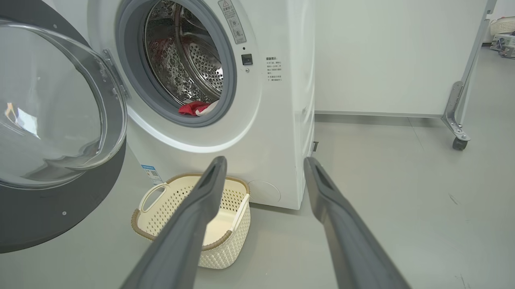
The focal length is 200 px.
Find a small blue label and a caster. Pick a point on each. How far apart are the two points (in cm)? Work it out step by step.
Small blue label: at (149, 173), depth ≈ 72.5 cm
Caster: at (459, 145), depth ≈ 69.9 cm
Gap across the image ≈ 115.4 cm
Depth gap = 72.5 − 69.9 = 2.6 cm
Straight-line distance = √(gap across the image² + depth gap²) = √(115.4² + 2.6²) = 115.4 cm
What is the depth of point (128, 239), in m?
0.616
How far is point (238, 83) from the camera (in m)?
0.438
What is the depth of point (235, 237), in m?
0.464
